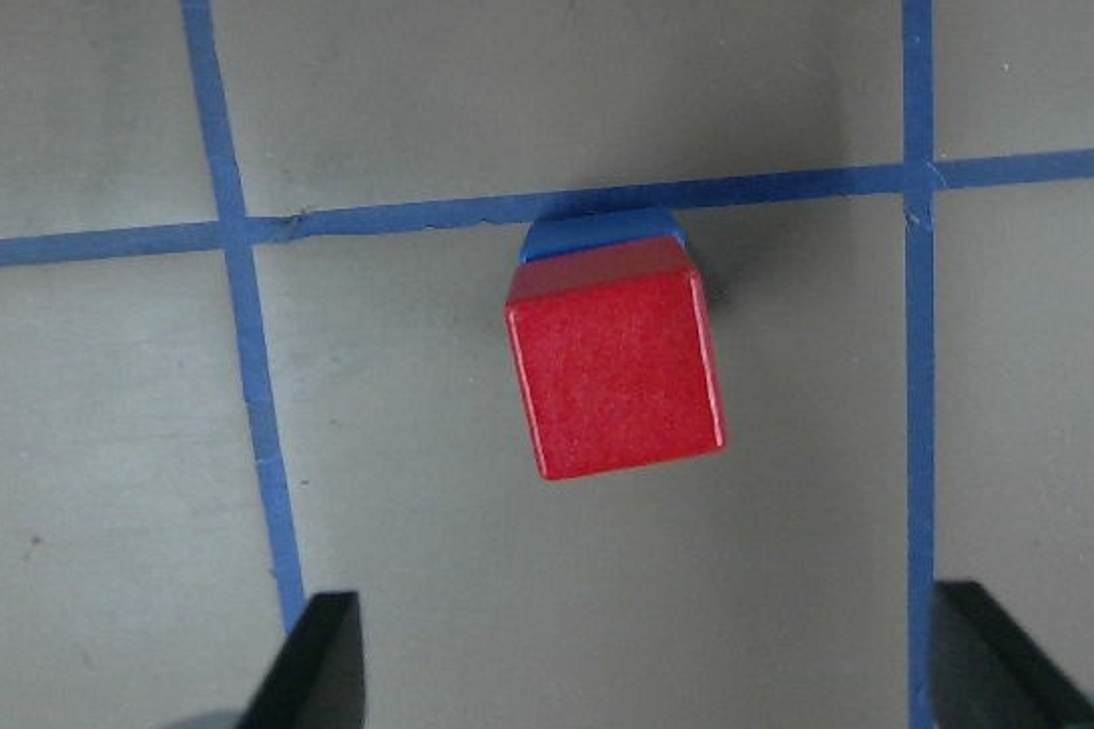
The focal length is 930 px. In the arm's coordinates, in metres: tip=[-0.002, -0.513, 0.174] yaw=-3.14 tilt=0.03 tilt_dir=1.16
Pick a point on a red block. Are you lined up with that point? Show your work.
Red block: at (609, 324)
Spot straight below the gripper: (620, 454)
Gap right in the image ≈ -0.003 m
Gap up in the image ≈ 0.034 m
Image right, in the arm's axes = (cos(yaw), sin(yaw)) = (cos(-3.14), sin(-3.14)) = (-1.000, -0.002)
Image up, in the arm's axes = (-sin(yaw), cos(yaw)) = (0.002, -1.000)
Move = gap right × image right + gap up × image up = -0.003 × (-1.000, -0.002) + 0.034 × (0.002, -1.000) = (0.003, -0.034) m
New position = tip + move = (-0.002, -0.513) + (0.003, -0.034) = (0.001, -0.547) m
Length of the move = √(0.003² + (-0.034)²) = 0.034 m
Lined up (within 0.02 m)? 0.034 ≥ 0.02, so no
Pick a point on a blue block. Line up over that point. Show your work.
Blue block: at (555, 237)
Spot straight below the gripper: (620, 454)
Gap right in the image ≈ -0.017 m
Gap up in the image ≈ 0.049 m
Image right, in the arm's axes = (cos(yaw), sin(yaw)) = (cos(-3.14), sin(-3.14)) = (-1.000, -0.002)
Image up, in the arm's axes = (-sin(yaw), cos(yaw)) = (0.002, -1.000)
Move = gap right × image right + gap up × image up = -0.017 × (-1.000, -0.002) + 0.049 × (0.002, -1.000) = (0.017, -0.049) m
New position = tip + move = (-0.002, -0.513) + (0.017, -0.049) = (0.015, -0.562) m
Length of the move = √(0.017² + (-0.049)²) = 0.052 m
Lined up already (within 0.02 m)? 0.052 ≥ 0.02, so no
